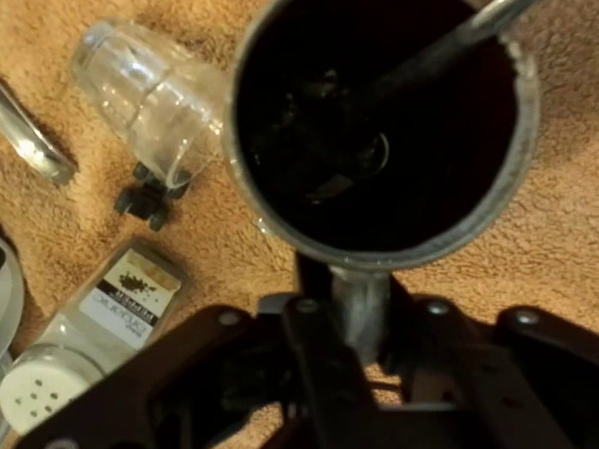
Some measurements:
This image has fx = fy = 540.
Q1. The dark mug near (526, 121) is how far from the camera?
1: 0.13 m
2: 0.06 m
3: 0.28 m
4: 0.61 m
A1. 1

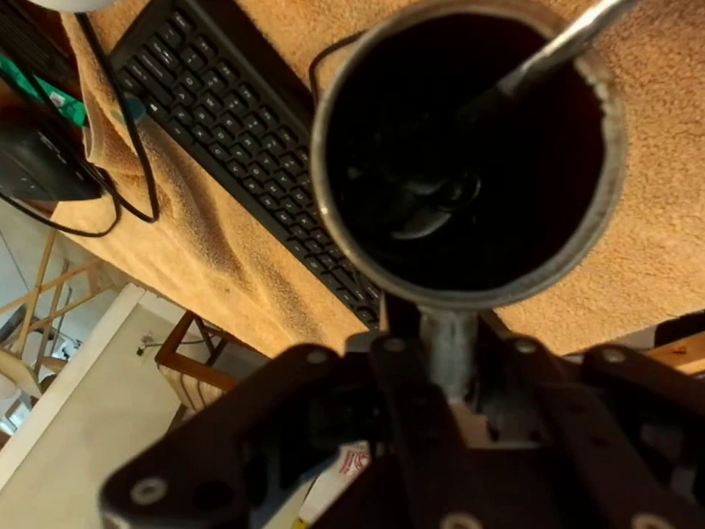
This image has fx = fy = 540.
Q2. The surface at (269, 117) is how far from the camera?
1: 0.70 m
2: 1.37 m
3: 0.18 m
4: 0.36 m
A2. 4

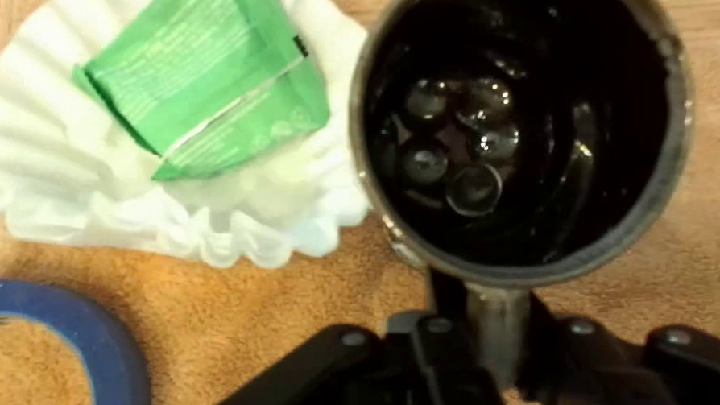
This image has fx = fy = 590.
Q3. The blue tape near (118, 396) is how far from the camera?
1: 0.11 m
2: 0.23 m
A3. 2

